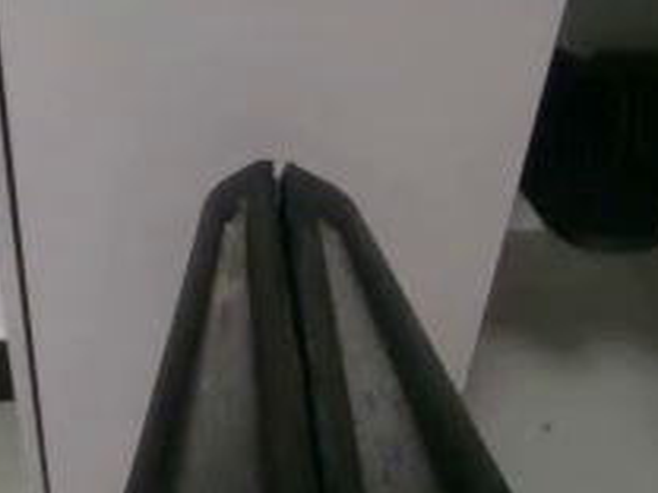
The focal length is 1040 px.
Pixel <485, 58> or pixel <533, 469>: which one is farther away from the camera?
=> pixel <533, 469>
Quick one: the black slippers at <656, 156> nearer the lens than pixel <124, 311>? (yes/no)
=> no
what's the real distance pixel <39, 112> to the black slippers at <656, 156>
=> roughly 15.7 inches
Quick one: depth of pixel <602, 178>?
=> roughly 25.1 inches
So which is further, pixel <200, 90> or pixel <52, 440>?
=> pixel <52, 440>
